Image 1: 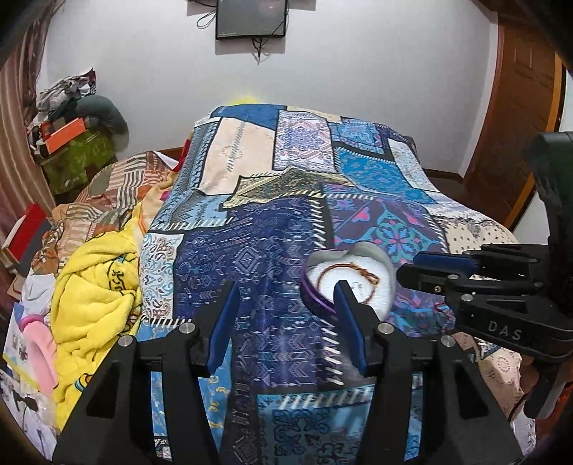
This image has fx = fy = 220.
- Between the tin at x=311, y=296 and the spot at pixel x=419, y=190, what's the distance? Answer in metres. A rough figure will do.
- 0.52 meters
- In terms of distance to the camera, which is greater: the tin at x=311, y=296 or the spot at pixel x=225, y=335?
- the tin at x=311, y=296
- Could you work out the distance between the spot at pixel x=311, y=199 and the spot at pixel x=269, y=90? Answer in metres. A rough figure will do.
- 1.20 meters
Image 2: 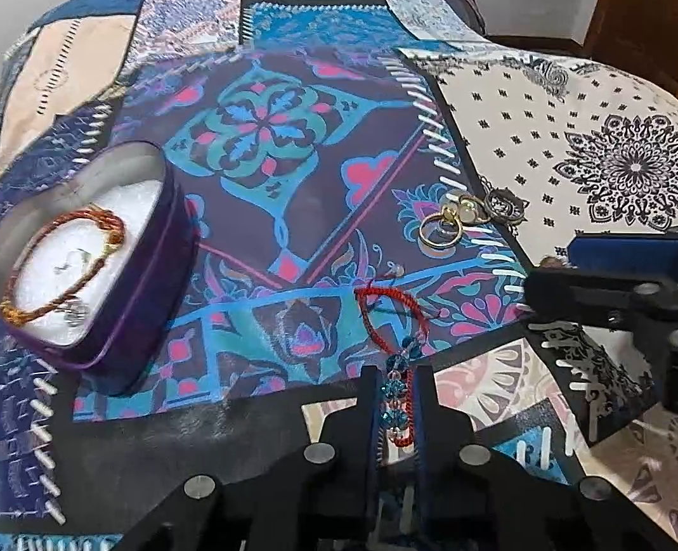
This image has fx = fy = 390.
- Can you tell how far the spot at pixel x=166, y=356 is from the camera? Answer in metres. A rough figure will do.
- 0.13 meters
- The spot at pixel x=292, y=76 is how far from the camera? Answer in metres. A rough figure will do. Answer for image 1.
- 1.12 meters
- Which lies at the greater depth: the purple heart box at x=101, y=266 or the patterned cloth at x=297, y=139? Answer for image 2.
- the patterned cloth
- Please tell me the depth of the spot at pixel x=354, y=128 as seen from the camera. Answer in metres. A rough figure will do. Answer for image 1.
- 0.68 meters
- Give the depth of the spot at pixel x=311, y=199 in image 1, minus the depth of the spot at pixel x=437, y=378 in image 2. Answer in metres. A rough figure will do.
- 0.20 meters
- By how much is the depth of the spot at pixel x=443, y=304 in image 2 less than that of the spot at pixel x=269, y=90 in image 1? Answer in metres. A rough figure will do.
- 1.03 meters
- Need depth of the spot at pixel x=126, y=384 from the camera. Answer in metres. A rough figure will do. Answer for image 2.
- 0.12 meters
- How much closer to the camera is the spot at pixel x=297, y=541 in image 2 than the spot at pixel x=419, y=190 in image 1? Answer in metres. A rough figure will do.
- 0.49 meters
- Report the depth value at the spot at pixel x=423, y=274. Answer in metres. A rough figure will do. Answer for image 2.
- 0.16 meters
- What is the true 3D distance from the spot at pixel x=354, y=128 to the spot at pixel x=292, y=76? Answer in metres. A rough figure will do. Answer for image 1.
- 0.77 meters
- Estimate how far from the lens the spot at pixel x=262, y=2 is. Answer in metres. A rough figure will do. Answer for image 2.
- 0.47 meters
